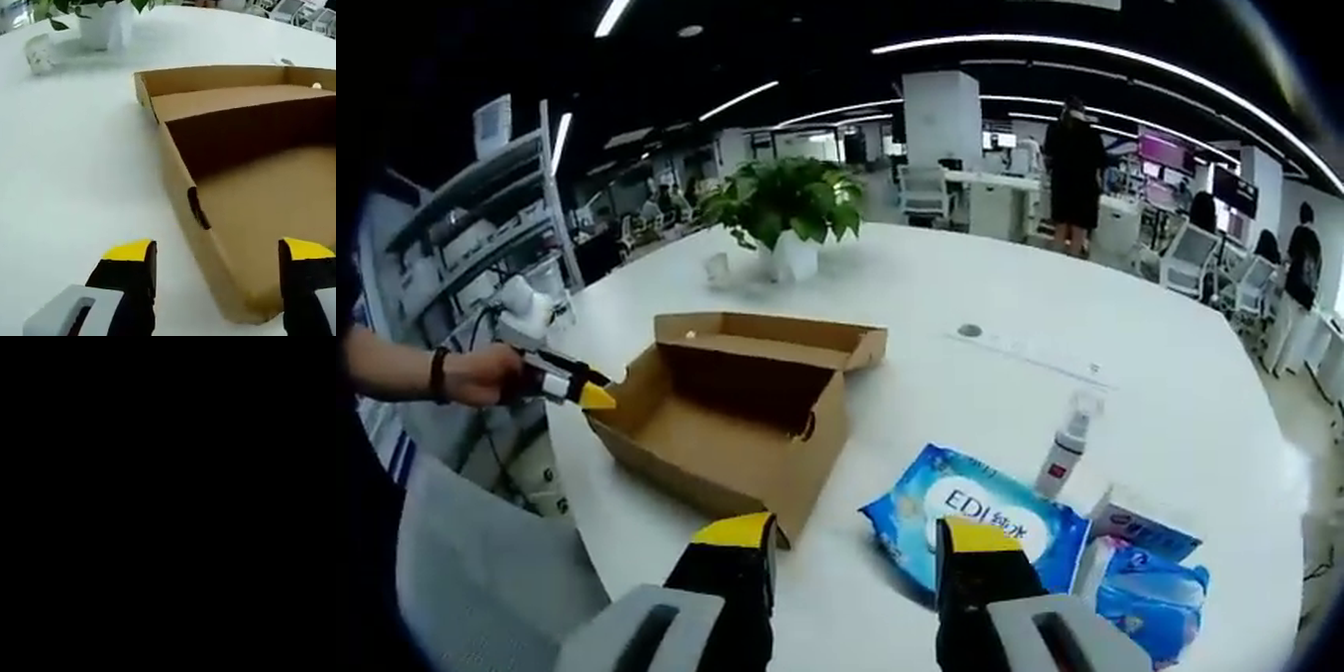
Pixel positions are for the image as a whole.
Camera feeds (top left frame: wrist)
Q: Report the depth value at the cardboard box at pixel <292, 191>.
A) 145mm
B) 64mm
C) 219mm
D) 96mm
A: C)
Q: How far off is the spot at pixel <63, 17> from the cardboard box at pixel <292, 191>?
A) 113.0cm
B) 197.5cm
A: A)
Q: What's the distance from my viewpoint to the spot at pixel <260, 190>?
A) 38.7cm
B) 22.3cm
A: B)
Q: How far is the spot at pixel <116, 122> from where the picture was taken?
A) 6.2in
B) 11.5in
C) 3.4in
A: B)
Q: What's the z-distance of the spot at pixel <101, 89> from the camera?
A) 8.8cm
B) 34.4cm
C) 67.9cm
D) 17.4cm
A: B)
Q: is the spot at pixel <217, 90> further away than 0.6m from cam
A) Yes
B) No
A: B)
